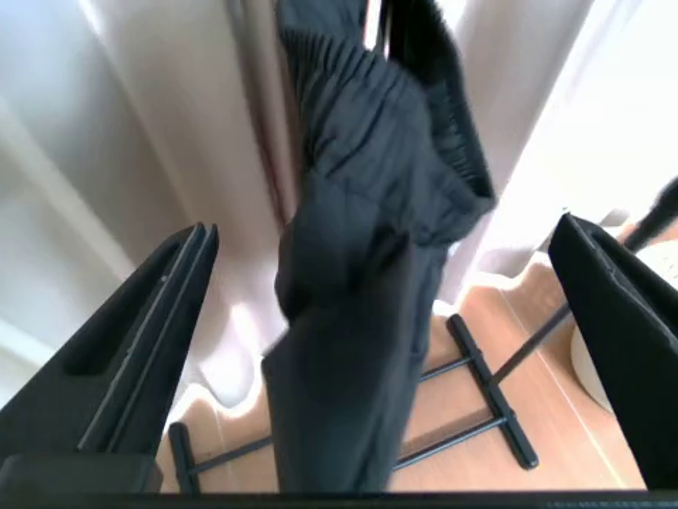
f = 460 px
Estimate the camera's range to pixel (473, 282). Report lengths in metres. About 1.320 m.
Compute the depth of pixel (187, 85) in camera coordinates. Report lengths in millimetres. Approximately 480 mm.
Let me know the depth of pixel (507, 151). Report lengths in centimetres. It's about 74.3 cm away.
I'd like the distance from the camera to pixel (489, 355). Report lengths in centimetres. Looks like 120.8 cm.
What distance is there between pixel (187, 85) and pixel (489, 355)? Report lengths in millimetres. It's about 1018 mm.
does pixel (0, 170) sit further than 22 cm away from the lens Yes
